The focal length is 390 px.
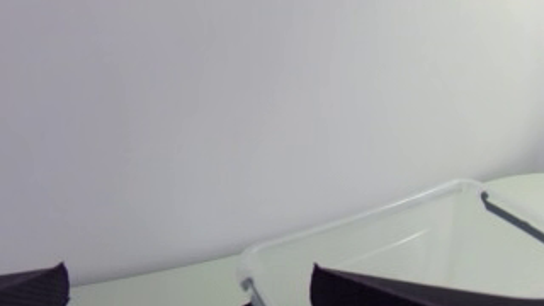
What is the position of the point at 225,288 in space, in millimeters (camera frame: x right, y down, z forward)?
(-64, 197, 536)

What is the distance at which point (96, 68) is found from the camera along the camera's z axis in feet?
1.573

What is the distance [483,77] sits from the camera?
71.6 cm

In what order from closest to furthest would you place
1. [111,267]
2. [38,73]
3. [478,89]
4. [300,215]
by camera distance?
[38,73]
[111,267]
[300,215]
[478,89]

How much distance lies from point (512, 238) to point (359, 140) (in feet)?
1.127

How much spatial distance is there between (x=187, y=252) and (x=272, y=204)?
16.0 cm

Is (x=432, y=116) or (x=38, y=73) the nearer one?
(x=38, y=73)

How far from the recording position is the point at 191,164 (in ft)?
1.851

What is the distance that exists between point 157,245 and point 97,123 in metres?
0.218

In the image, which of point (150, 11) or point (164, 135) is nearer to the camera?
point (150, 11)

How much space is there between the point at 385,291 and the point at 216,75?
497 millimetres

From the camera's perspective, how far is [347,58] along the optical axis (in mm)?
601

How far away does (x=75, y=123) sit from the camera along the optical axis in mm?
490

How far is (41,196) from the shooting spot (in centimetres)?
49.8

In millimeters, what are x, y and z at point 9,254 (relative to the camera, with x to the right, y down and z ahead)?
(-418, 163, 501)

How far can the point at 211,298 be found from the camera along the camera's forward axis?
0.518 meters

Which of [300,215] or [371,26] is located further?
[300,215]

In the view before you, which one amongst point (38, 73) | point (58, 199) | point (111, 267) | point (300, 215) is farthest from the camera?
point (300, 215)

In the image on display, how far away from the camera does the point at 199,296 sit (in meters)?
0.521

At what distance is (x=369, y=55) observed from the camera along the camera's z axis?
61.3 cm

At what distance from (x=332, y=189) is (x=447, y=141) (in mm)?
275

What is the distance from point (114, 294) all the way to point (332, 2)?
56.5 centimetres

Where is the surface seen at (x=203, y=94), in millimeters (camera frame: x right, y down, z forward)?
(-97, -85, 541)
